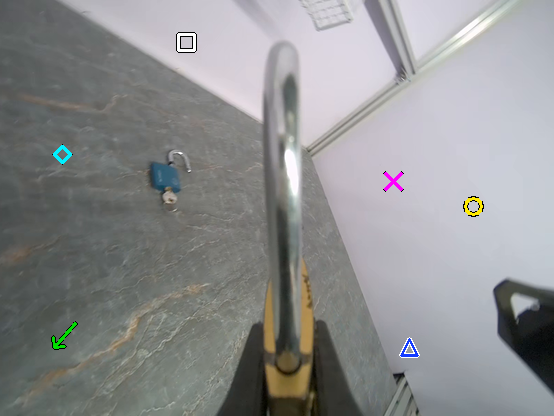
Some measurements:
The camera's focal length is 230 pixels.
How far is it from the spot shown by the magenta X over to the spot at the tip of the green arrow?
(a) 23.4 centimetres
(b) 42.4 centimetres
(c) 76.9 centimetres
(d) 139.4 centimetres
(c) 76.9 centimetres
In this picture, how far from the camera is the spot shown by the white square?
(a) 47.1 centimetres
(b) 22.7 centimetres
(a) 47.1 centimetres
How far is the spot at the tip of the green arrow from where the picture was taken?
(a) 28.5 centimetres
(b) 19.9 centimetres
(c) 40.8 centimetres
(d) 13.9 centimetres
(b) 19.9 centimetres
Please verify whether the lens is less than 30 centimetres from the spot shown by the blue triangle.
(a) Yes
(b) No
(b) No
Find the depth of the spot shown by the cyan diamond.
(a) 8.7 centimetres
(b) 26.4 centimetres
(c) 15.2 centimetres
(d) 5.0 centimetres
(b) 26.4 centimetres
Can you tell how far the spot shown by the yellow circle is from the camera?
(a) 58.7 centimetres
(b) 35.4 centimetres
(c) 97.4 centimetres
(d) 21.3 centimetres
(a) 58.7 centimetres
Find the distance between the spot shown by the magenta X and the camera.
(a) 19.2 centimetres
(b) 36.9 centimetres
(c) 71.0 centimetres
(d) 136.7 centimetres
(c) 71.0 centimetres
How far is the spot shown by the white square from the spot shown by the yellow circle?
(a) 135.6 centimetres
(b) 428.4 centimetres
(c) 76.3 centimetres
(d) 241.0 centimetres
(c) 76.3 centimetres
